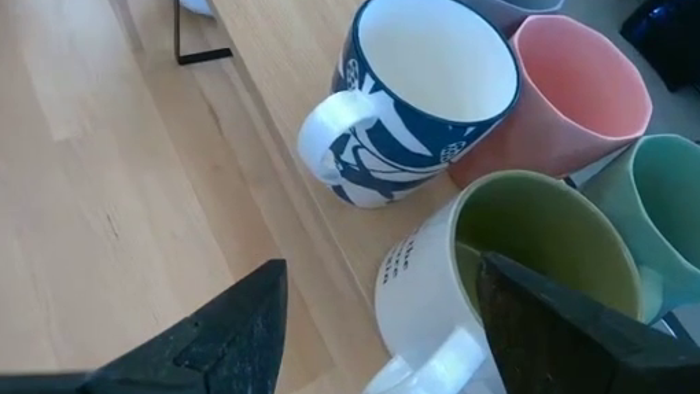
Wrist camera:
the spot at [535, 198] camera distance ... 22 centimeters
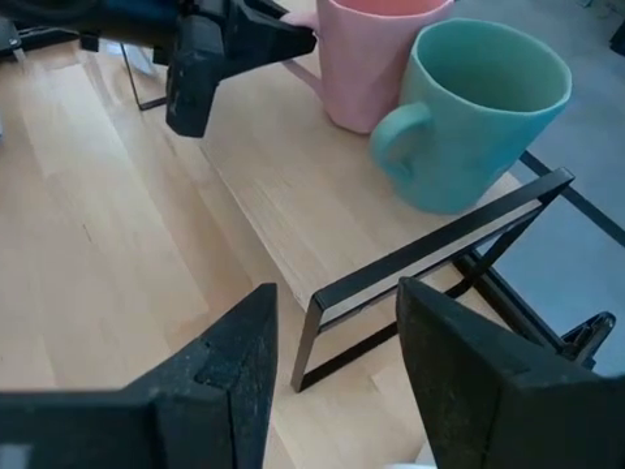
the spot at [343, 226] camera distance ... 28 centimeters
